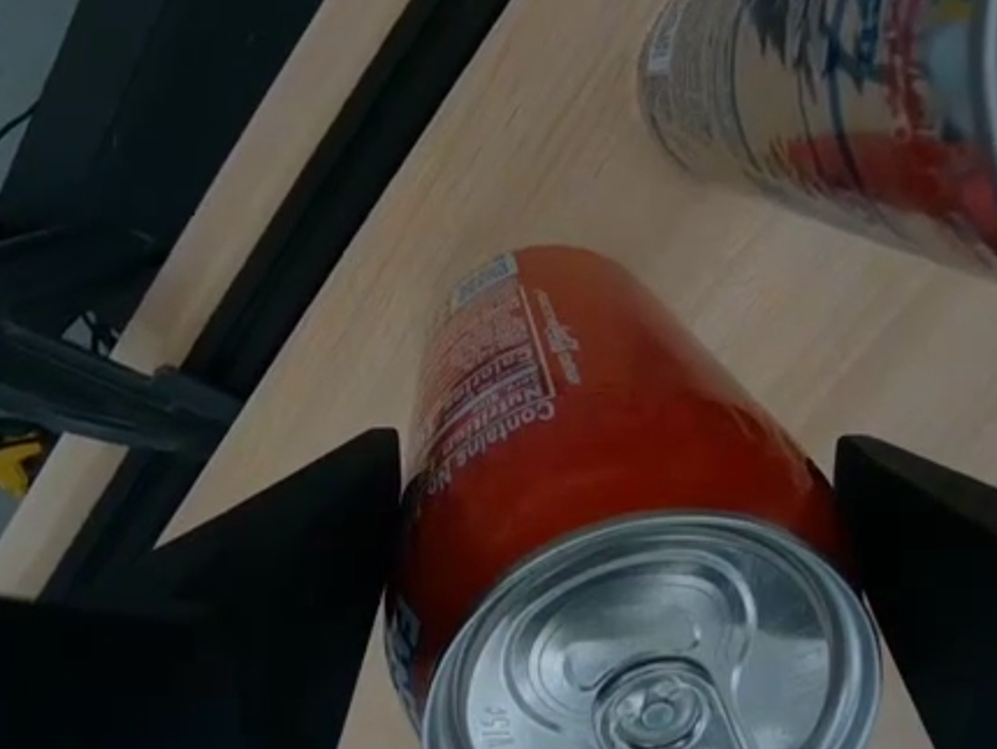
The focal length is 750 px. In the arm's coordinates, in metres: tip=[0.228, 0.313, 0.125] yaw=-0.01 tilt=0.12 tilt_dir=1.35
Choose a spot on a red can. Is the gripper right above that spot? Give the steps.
Red can: at (590, 430)
Spot straight below the gripper: (639, 474)
Gap right in the picture: about -0.008 m
Gap up in the picture: about 0.015 m
Picture right, in the arm's axes = (cos(yaw), sin(yaw)) = (cos(-0.01), sin(-0.01)) = (1.000, -0.010)
Picture up, in the arm's axes = (-sin(yaw), cos(yaw)) = (0.010, 1.000)
Move = gap right * picture right + gap up * picture up = -0.008 * (1.000, -0.010) + 0.015 * (0.010, 1.000) = (-0.008, 0.015) m
Goal = tip + move = (0.228, 0.313) + (-0.008, 0.015) = (0.220, 0.328) m
Length of the move = sqrt((-0.008)^2 + 0.015^2) = 0.017 m
Lined up (within 0.02 m)? 0.017 < 0.02, so yes
